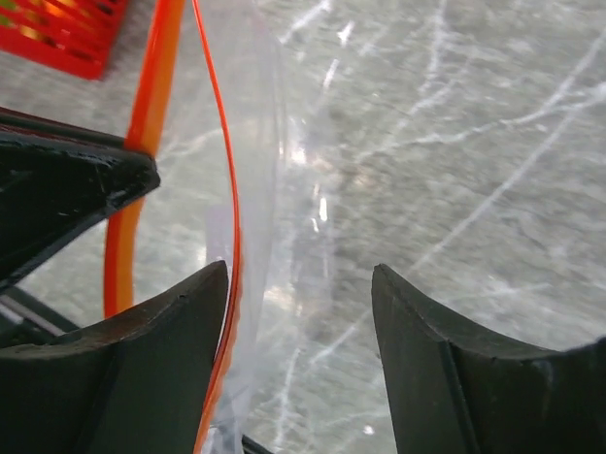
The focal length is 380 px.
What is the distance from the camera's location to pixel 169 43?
0.117m

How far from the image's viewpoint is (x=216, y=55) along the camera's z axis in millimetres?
419

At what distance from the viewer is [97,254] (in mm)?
459

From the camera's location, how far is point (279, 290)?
0.388 m

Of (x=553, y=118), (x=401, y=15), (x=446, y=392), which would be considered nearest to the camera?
(x=446, y=392)

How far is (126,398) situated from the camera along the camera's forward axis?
0.073m

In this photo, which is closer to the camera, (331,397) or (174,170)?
(331,397)

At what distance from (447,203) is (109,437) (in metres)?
0.325

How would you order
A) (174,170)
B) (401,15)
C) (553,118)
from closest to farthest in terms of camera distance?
(553,118) < (401,15) < (174,170)

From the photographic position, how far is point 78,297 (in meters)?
0.466

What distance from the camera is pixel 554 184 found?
31.8 cm

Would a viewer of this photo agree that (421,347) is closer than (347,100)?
Yes

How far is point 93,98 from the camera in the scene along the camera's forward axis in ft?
1.533

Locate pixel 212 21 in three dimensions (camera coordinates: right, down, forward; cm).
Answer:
(-10.1, -22.8, 42.1)

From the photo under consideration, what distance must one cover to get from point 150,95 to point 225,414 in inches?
14.66

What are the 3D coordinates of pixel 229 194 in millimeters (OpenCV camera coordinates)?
(-78, -35, 409)

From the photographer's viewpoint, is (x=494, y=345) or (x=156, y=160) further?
(x=156, y=160)

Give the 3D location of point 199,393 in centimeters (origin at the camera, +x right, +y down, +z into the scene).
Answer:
(-3.2, 5.2, 11.9)

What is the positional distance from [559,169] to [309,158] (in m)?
0.223

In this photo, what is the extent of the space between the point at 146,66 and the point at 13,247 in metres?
0.066

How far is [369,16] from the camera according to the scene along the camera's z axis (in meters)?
0.370

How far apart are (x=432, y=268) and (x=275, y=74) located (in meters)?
0.251

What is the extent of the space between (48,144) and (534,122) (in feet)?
1.165
